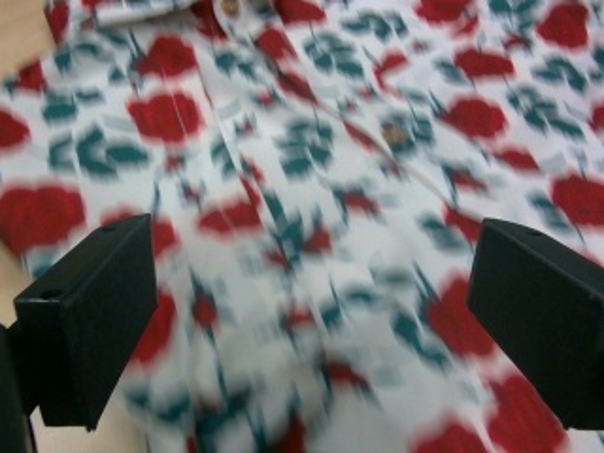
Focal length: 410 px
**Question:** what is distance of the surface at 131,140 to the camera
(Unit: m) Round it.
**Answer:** 0.19m

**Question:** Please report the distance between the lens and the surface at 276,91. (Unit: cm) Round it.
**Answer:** 21cm

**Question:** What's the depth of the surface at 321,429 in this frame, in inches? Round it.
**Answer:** 5in

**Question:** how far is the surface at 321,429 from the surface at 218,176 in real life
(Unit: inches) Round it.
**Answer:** 4in

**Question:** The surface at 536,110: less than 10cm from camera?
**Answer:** Nope

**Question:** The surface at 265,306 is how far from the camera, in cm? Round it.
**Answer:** 15cm

